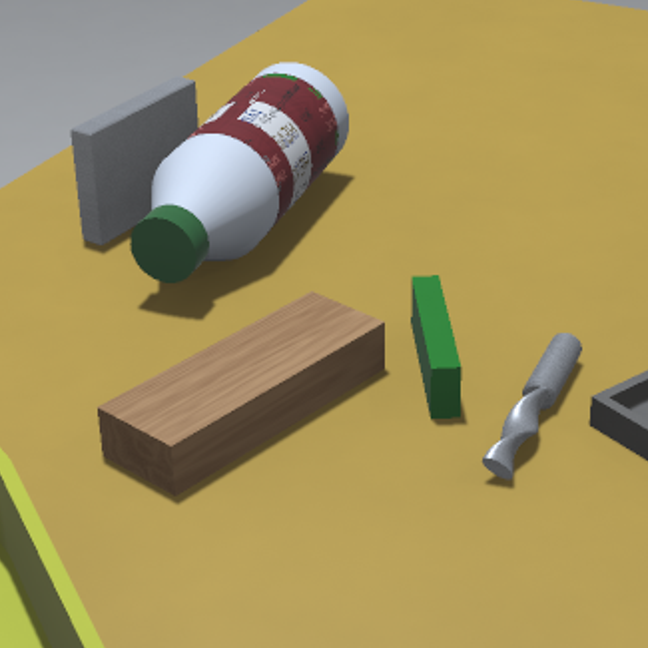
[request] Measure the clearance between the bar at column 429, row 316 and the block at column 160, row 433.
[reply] 14 millimeters.
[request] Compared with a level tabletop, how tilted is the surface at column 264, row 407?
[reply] 89°.
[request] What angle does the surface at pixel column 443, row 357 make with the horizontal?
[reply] 1°.
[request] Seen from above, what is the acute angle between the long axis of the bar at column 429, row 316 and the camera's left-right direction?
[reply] 87°.
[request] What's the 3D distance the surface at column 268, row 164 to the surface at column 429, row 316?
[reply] 121 millimeters.
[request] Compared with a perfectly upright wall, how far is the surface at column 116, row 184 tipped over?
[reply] 0°.
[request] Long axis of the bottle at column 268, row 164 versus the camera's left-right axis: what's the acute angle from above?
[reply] 69°.
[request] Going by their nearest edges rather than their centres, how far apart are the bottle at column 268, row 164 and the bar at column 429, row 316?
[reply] 79 millimeters.
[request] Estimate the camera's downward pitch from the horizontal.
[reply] 30°.
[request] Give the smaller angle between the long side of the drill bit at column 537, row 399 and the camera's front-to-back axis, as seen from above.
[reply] 23°.
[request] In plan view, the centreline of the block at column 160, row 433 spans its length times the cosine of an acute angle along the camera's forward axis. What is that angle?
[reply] 43°.
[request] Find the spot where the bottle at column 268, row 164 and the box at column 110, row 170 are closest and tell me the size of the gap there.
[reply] 8 millimeters.
